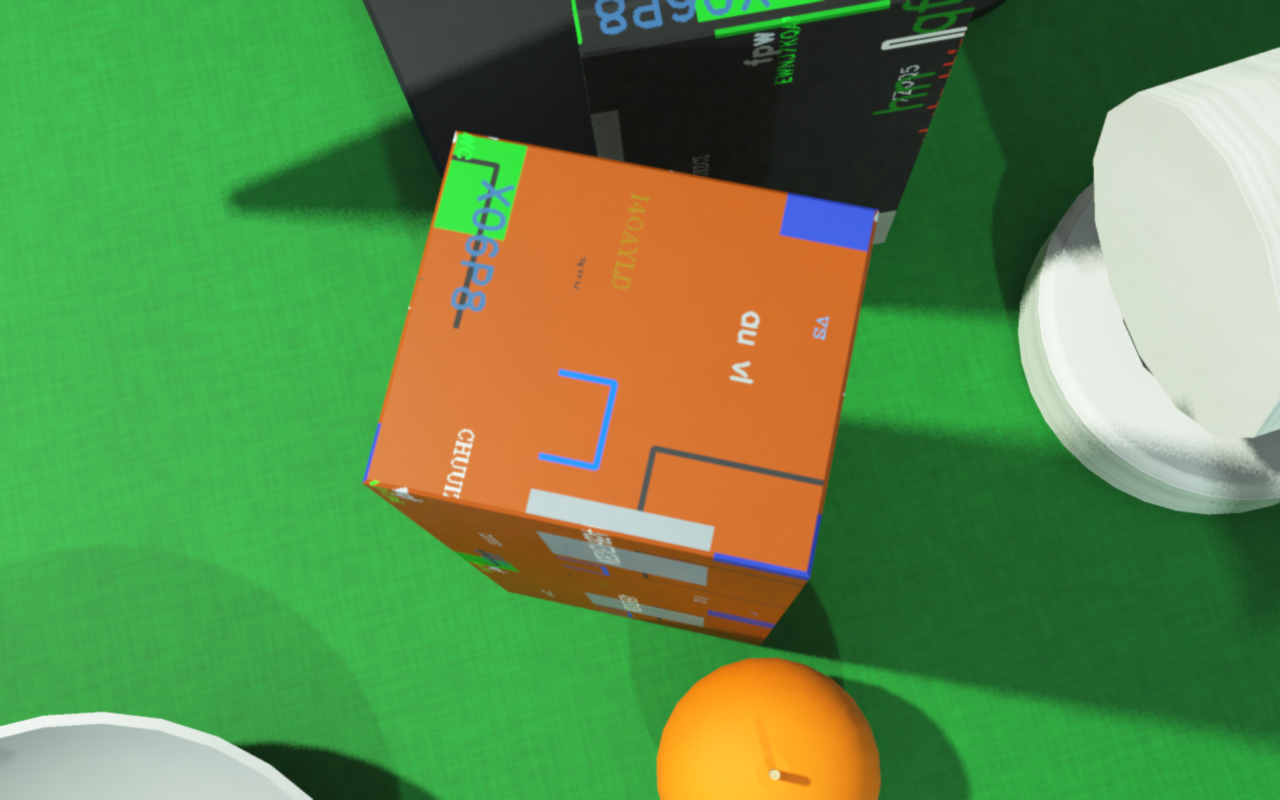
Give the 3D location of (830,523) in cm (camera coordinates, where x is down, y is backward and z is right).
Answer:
(3.9, -43.9, 6.1)

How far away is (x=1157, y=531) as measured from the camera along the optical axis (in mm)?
434

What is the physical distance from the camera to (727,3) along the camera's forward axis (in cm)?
30.3

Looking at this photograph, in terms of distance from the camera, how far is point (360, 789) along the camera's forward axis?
1.395 ft

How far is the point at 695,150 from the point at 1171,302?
0.414ft

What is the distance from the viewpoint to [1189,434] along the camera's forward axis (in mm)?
406

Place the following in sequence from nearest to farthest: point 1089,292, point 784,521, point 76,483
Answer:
point 784,521 → point 1089,292 → point 76,483

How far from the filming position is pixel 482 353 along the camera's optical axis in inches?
9.85

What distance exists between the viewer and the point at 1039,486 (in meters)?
0.44

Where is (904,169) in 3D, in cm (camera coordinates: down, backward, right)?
(-6.7, -39.9, 7.7)

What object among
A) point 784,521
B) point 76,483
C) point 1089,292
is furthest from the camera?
point 76,483

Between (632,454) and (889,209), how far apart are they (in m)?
0.21

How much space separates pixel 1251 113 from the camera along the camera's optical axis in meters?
0.30

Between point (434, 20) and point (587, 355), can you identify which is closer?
point (587, 355)

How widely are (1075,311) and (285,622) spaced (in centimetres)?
26.4

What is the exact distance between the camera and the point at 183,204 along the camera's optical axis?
0.47 m

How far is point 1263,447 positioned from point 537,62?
262 mm

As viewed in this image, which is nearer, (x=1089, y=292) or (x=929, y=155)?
(x=1089, y=292)

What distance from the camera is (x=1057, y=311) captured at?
416 millimetres

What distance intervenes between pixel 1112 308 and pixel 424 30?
24.6 centimetres

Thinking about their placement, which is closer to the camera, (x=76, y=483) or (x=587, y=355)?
(x=587, y=355)

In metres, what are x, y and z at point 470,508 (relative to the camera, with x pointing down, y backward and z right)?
(0.020, -0.248, -0.031)

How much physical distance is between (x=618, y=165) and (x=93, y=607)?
10.81 inches
